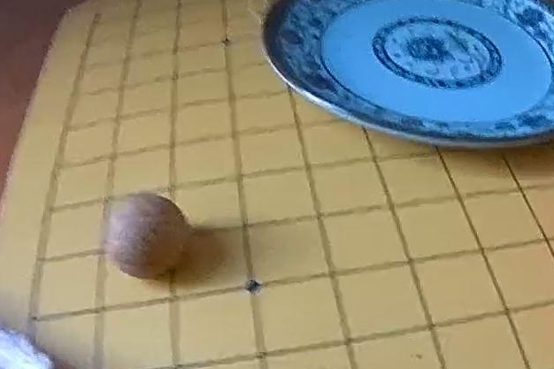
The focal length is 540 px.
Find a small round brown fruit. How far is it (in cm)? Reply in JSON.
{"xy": [149, 231], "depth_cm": 14.4}
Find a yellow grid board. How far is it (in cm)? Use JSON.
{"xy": [380, 307], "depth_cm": 15.3}
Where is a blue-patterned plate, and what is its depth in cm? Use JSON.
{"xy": [424, 51], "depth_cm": 22.0}
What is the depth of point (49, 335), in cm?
14.7
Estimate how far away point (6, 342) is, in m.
0.134
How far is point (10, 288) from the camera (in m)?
0.156
